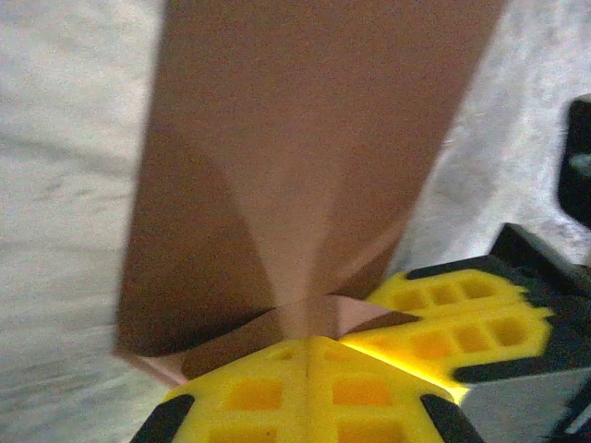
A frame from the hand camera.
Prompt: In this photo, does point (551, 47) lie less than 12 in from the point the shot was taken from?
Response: Yep

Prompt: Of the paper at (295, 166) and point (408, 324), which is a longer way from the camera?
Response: Point (408, 324)

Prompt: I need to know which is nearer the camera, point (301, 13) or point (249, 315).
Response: Point (301, 13)

